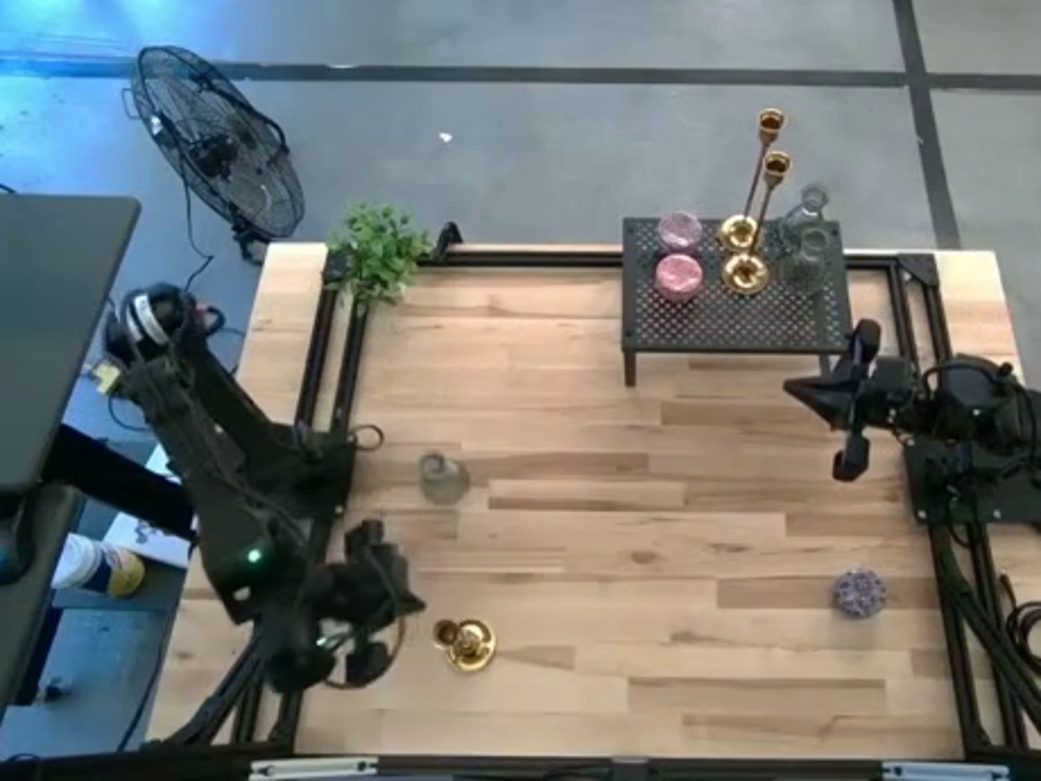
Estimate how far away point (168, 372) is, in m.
0.66
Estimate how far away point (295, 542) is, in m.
0.70
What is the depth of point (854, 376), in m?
0.83
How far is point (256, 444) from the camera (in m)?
0.87
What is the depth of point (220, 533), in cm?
67.3
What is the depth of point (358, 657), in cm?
76.7
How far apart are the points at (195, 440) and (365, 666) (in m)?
0.29
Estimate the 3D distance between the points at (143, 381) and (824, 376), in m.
0.70
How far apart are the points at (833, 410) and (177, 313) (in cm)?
71.1
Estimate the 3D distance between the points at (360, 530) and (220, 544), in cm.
18.9
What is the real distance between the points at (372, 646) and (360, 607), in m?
0.04
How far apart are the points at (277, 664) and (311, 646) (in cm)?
3.1
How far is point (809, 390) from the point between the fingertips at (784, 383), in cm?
3.0
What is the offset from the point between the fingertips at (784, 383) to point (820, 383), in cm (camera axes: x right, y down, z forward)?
3.9, 0.0, -1.3
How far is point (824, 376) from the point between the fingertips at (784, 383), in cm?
4.7
